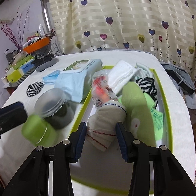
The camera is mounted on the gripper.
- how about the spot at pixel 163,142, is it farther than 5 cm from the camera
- yes
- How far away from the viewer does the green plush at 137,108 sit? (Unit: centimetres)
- The green plush at 137,108 sits about 11.1 cm away.
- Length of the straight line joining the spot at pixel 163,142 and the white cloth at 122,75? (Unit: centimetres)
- Straight line: 14.0 cm.
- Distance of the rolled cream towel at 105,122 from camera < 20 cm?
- yes
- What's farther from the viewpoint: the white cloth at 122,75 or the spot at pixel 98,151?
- The white cloth at 122,75 is further.
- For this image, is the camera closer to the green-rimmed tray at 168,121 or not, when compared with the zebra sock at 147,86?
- yes
